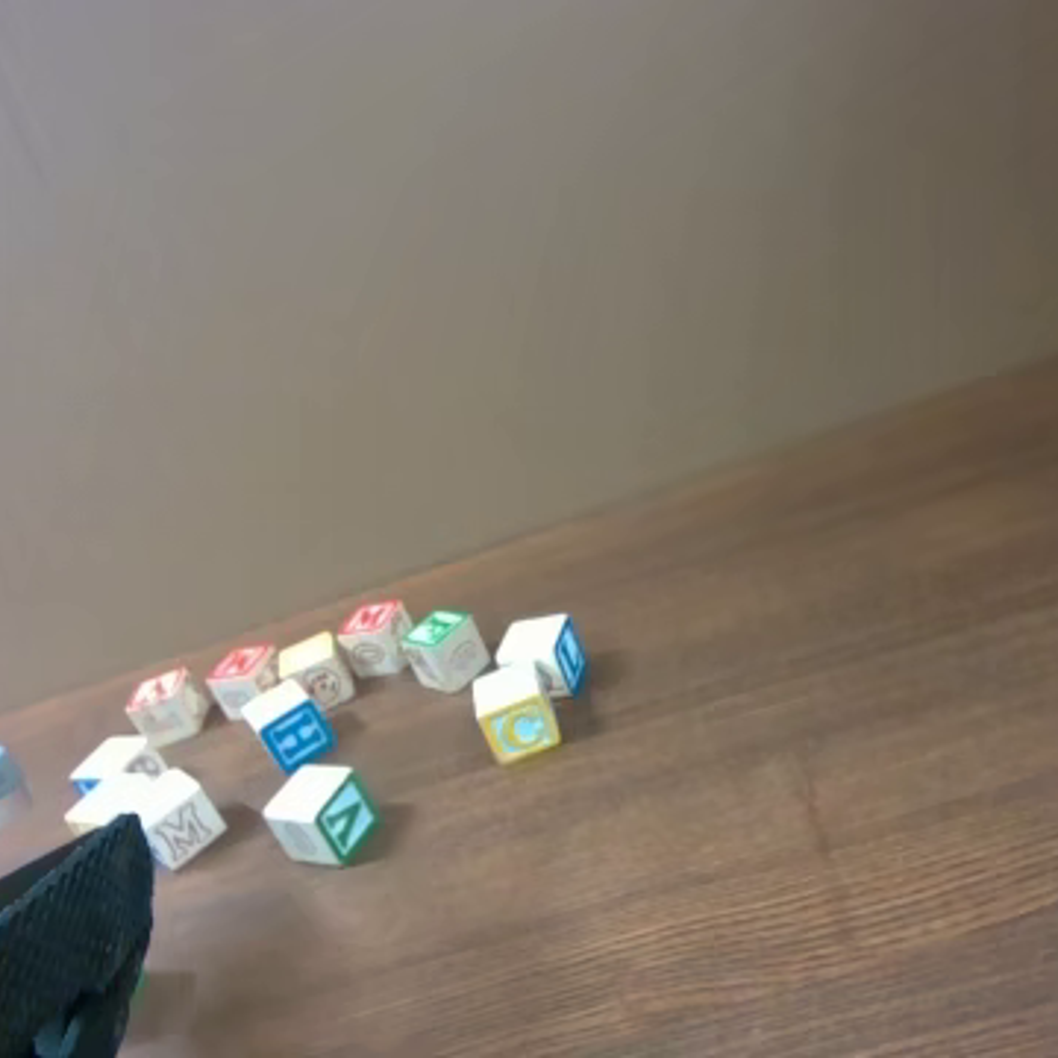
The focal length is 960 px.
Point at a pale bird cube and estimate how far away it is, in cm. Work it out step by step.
Position in the image: (512, 700)
Endpoints: (501, 672), (528, 753)
Apparent size = sqrt((528 - 501)^2 + (753 - 672)^2) = 85 px
Actual size: about 3.8 cm
Depth = focal length * actual size / apparent size = 960 * 3.8 / 85 = 42.9 cm
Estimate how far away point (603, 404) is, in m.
0.613
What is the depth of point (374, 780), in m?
0.448
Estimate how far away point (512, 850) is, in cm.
37.5
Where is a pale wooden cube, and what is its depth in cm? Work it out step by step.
Position in the image: (448, 650)
Endpoints: (415, 668), (479, 632)
Apparent size = sqrt((479 - 415)^2 + (668 - 632)^2) = 73 px
Actual size: about 3.8 cm
Depth = focal length * actual size / apparent size = 960 * 3.8 / 73 = 50.0 cm
